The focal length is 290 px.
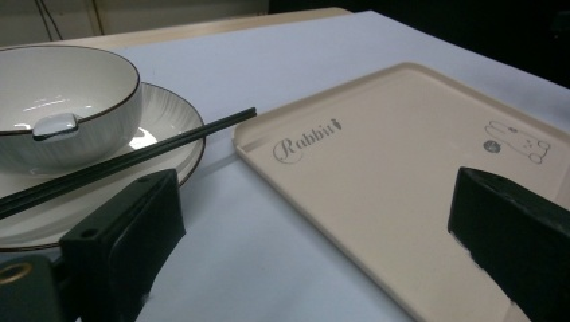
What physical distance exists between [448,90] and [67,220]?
1.614 ft

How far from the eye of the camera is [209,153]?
0.27 m

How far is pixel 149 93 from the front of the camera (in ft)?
0.91

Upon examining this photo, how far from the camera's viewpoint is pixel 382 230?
232mm

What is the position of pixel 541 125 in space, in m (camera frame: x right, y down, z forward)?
(0.348, -0.049, 0.393)

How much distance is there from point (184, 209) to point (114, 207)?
0.16 metres

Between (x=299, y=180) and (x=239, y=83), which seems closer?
(x=299, y=180)

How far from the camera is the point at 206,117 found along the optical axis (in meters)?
0.30

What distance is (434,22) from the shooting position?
2.922 ft

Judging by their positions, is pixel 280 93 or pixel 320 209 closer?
pixel 320 209

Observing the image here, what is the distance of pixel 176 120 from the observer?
26.4 centimetres

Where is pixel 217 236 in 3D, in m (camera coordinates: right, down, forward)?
(-0.048, 0.054, 0.207)

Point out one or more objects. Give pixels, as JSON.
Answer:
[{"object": "bowl", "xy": [57, 114]}]

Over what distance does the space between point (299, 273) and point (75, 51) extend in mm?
240

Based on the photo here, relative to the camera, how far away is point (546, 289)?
0.06 m

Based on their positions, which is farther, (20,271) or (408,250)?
(408,250)

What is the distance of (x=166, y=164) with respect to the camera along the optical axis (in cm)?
24.0

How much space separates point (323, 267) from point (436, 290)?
0.08 m
